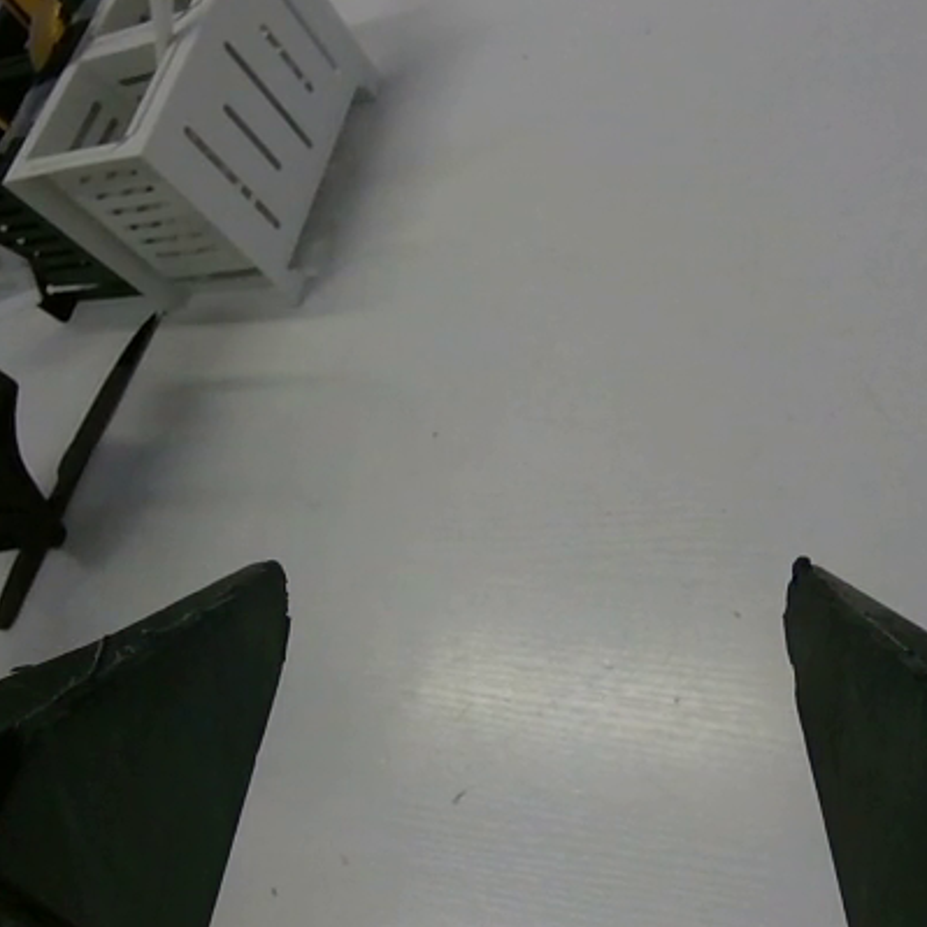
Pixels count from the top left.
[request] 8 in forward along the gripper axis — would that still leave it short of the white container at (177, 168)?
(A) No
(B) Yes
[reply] (B)
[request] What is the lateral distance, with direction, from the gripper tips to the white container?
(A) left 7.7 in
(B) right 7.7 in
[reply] (A)
